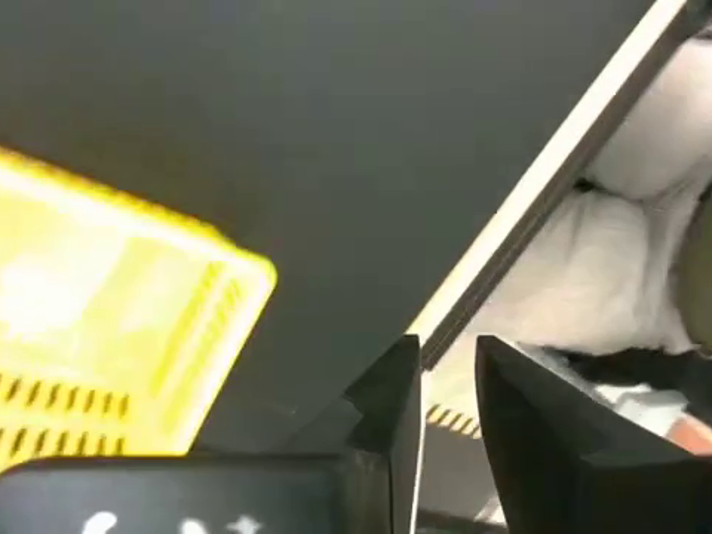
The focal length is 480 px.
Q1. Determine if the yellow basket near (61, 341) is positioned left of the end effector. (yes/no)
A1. Yes.

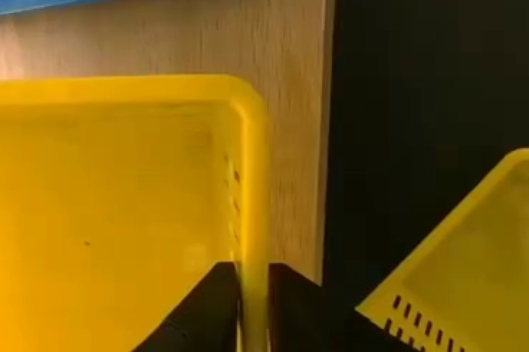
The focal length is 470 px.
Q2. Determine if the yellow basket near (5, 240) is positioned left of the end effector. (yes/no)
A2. Yes.

